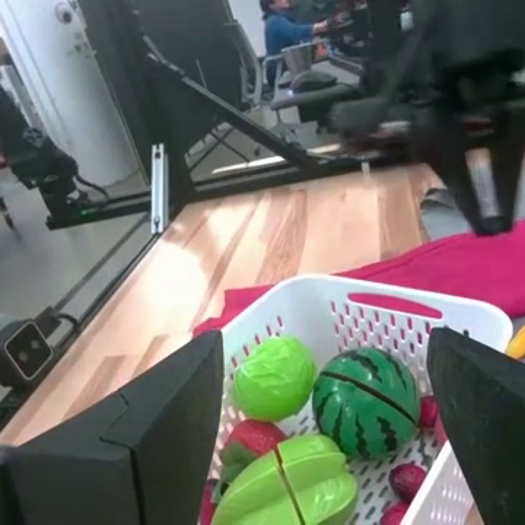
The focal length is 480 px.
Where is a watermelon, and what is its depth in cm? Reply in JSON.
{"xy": [365, 401], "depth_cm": 25.3}
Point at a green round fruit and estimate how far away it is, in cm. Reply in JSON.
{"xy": [273, 375], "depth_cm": 26.5}
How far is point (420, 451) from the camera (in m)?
0.269
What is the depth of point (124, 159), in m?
3.877
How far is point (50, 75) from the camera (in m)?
3.527
